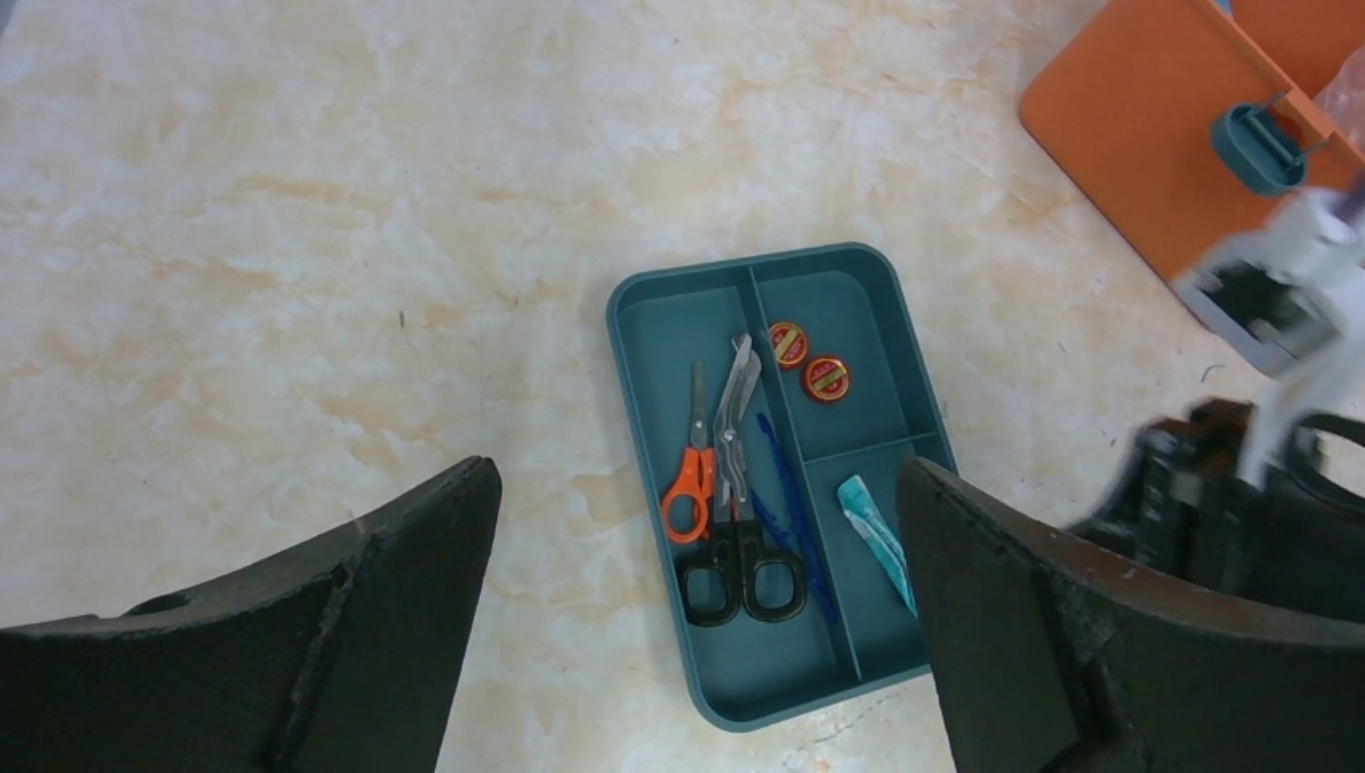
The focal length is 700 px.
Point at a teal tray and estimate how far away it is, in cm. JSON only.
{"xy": [770, 669], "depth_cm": 33.2}
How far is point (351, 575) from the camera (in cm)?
8.7
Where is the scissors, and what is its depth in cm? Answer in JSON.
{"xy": [694, 487], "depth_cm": 34.2}
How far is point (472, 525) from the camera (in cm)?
13.3
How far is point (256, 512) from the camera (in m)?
0.308
